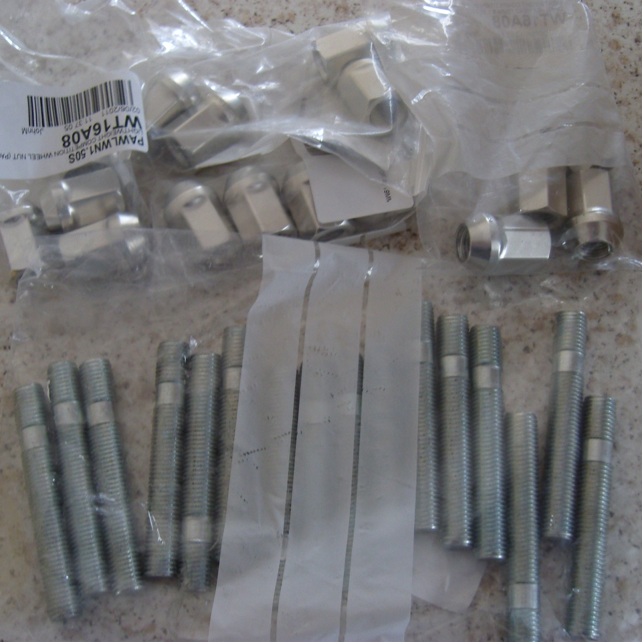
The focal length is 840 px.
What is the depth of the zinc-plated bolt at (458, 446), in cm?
29.6
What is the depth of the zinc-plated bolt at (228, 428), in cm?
29.6
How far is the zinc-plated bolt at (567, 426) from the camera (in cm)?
29.8
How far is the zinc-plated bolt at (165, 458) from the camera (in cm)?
29.5
